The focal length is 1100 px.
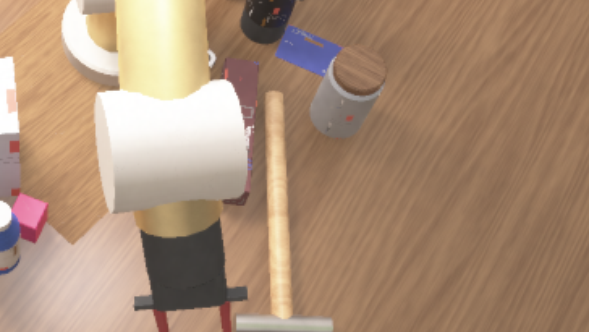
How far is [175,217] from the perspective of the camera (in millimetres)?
964

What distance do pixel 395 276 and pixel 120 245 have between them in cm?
32.8

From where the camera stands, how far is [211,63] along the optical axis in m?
1.392

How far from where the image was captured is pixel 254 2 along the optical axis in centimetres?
136.3

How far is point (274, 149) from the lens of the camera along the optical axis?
52.75 inches

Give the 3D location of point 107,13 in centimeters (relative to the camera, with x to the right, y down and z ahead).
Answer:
(-21.7, -17.7, 126.6)

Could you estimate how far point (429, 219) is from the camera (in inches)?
54.05

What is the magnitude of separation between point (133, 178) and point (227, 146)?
84 millimetres

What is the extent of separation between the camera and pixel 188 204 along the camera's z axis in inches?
37.83

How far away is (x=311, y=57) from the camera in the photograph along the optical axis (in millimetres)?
1436

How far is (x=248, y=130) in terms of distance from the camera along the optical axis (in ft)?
4.340

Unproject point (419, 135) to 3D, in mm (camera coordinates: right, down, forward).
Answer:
(159, -39, 1421)
